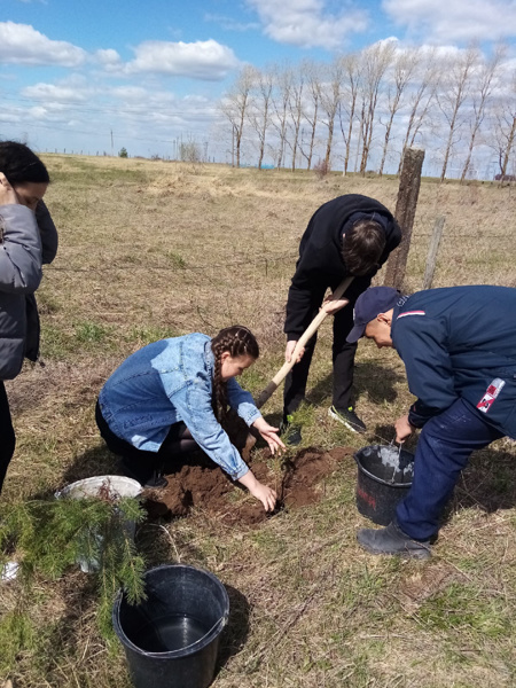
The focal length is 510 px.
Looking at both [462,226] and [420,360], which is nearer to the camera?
[420,360]

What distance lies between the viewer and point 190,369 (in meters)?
2.78

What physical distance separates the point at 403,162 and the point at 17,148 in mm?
4670

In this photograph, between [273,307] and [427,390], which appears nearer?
[427,390]

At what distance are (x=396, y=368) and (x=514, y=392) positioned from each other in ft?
10.4

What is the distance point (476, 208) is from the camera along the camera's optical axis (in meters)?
20.5

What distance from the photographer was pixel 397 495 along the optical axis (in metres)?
2.94

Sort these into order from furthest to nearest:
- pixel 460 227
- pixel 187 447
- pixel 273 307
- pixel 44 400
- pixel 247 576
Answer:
pixel 460 227 > pixel 273 307 > pixel 44 400 > pixel 187 447 > pixel 247 576

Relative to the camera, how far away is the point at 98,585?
242 centimetres

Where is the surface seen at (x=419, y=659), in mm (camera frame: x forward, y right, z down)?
(2244, 706, 1385)

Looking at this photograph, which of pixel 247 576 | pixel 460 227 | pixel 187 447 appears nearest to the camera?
pixel 247 576

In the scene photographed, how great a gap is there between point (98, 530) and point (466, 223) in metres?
17.0

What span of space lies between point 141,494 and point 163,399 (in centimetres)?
55

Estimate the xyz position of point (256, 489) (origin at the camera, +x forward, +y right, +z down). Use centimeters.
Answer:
(277, -1, 78)

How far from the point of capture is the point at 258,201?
22172mm

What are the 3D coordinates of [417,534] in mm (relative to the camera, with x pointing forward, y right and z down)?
(2771, 866, 1034)

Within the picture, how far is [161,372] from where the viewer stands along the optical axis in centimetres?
284

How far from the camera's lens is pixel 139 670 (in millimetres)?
1916

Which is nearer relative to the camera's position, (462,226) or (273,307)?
(273,307)

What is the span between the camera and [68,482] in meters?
3.33

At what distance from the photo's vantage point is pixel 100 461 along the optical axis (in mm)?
3588

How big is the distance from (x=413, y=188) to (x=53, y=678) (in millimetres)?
5290

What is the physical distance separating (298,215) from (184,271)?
10.5 meters
